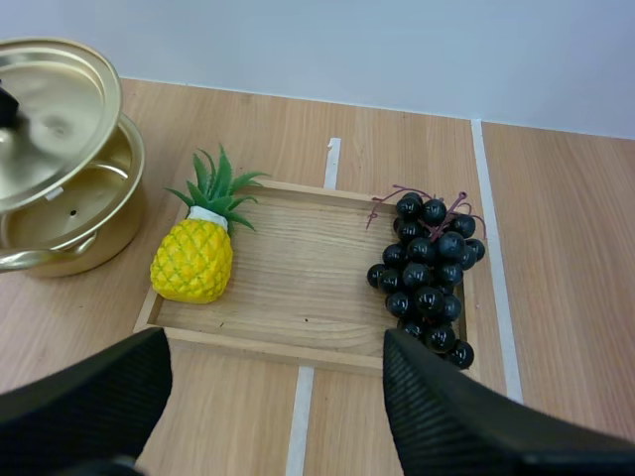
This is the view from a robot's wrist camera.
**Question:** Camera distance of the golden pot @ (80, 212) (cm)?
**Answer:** approx. 32.0 cm

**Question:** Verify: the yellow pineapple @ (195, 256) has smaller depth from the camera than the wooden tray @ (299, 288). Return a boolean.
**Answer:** true

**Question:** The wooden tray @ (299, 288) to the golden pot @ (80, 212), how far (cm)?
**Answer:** approx. 19.4 cm

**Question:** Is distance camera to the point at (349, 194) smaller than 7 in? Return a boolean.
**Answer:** false

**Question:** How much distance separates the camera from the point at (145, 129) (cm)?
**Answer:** approx. 42.3 cm

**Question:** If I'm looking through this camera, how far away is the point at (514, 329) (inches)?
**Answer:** approx. 12.9 in

